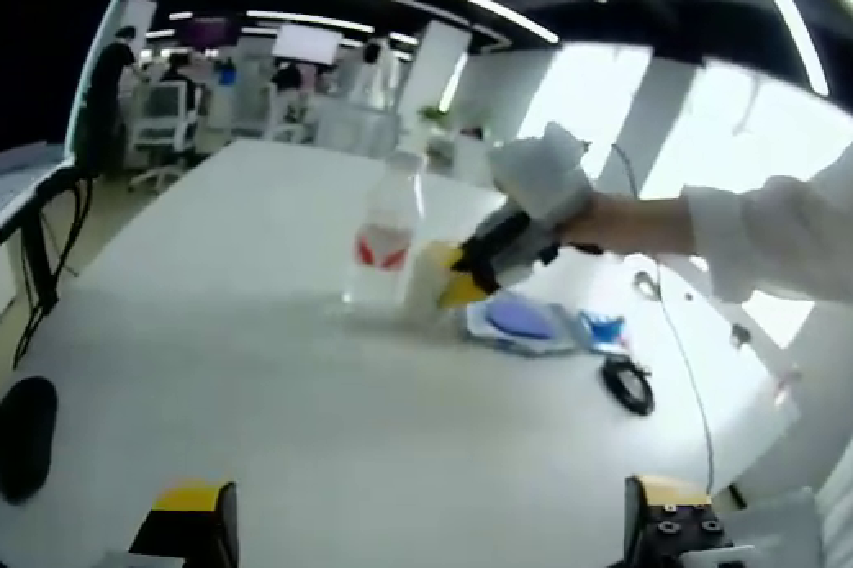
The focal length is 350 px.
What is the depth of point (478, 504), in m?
0.23
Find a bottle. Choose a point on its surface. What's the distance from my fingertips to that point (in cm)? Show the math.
Where the fingertips would meet: at (415, 471), depth: about 12.4 cm
Bottle: at (393, 216), depth: about 29.5 cm
Forward = object depth - fingertip depth = 29.5 - 12.4 = 17.1 cm
Right of the fingertips: about -2.2 cm
Down from the fingertips: about -15.7 cm
Distance = sqrt(forward^2 + right^2 + down^2) = sqrt(17.1^2 + (-2.2)^2 + (-15.7)^2) = 23.3 cm
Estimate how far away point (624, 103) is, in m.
2.38
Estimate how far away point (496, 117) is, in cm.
430.6
